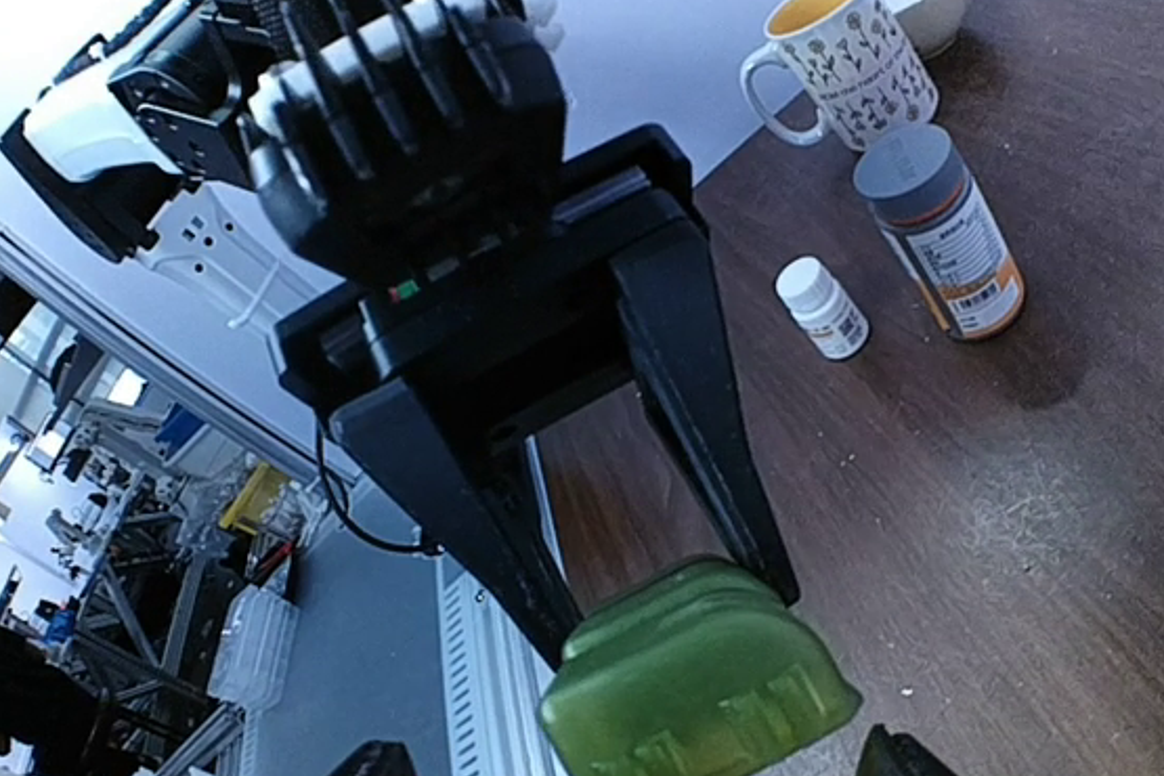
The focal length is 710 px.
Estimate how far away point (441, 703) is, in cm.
47.2
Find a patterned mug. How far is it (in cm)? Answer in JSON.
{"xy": [831, 32], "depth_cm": 41.7}
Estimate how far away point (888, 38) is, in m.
0.426
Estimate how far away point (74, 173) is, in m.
0.303
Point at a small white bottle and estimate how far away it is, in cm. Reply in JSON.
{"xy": [808, 288], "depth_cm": 37.7}
